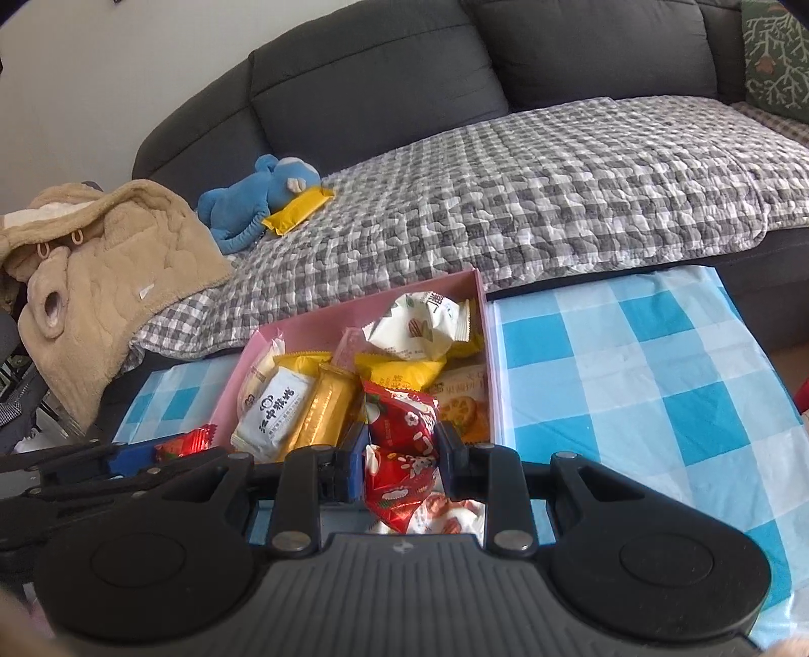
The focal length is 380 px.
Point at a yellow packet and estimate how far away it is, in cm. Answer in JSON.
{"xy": [392, 373], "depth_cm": 26.5}
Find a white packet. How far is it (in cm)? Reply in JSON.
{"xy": [422, 325], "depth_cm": 27.9}
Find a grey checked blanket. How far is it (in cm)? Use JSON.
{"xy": [602, 183], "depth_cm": 32.4}
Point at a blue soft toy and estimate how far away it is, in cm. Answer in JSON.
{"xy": [234, 210], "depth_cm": 68.3}
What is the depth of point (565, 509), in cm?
7.2
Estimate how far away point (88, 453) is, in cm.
14.9
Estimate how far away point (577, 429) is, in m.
0.229
